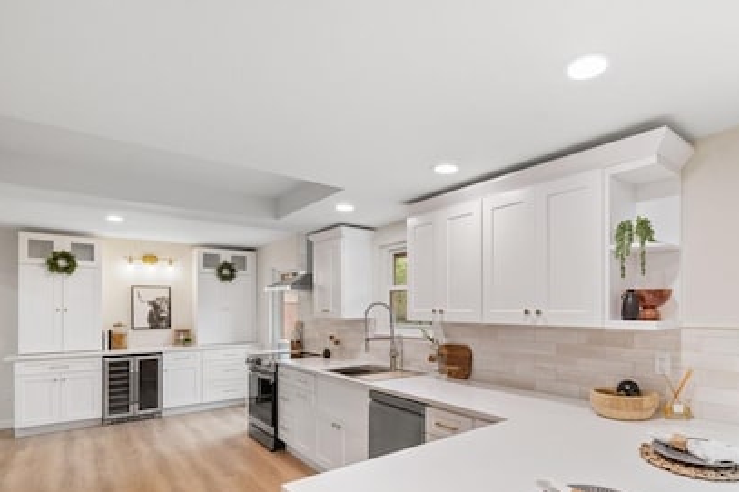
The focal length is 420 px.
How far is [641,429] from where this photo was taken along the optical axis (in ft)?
5.50

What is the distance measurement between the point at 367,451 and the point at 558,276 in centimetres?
187

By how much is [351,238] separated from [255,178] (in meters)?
1.09

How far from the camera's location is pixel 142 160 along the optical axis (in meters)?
3.57

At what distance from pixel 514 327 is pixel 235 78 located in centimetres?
216

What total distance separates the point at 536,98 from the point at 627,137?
1.96 feet

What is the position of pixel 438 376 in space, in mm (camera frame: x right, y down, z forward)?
(587, 1077, 3304)

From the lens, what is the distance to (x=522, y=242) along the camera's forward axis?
243cm

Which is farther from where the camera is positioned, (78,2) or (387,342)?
(387,342)

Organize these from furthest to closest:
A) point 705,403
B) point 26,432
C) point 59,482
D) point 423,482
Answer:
point 26,432 → point 59,482 → point 705,403 → point 423,482

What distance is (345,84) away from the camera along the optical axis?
1.80 meters

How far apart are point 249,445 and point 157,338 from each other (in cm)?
280

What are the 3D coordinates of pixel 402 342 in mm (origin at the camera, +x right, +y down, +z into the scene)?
(350, 940, 3983)

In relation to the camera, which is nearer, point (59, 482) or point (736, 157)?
point (736, 157)

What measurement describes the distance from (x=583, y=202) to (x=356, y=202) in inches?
75.6

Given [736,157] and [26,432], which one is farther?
[26,432]

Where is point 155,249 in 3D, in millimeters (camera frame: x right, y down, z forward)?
(-2965, 129, 6853)

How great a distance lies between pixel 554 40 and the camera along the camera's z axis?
4.50 feet

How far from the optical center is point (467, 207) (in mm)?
2850

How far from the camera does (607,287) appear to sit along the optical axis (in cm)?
196

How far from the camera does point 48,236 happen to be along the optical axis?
19.5ft

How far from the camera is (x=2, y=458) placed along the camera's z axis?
4613 mm

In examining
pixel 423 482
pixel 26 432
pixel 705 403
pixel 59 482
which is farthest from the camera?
pixel 26 432
